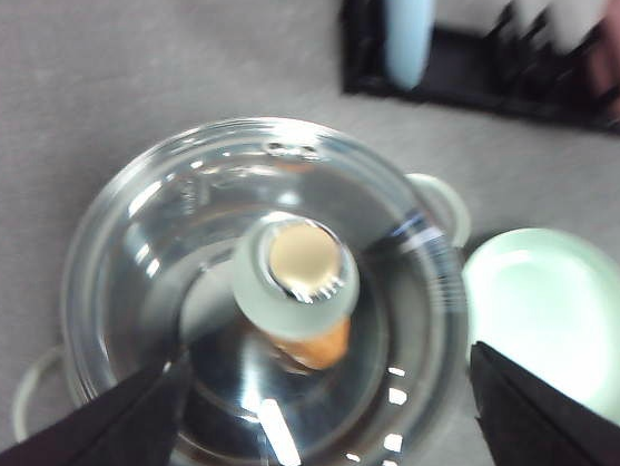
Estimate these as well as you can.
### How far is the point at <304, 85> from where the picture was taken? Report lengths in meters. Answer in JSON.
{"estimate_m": 0.560}

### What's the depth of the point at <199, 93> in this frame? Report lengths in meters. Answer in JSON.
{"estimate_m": 0.527}

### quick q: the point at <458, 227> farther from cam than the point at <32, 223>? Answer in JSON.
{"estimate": false}

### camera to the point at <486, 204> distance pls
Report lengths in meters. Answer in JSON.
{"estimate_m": 0.545}

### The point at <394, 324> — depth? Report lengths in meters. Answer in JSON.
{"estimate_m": 0.403}

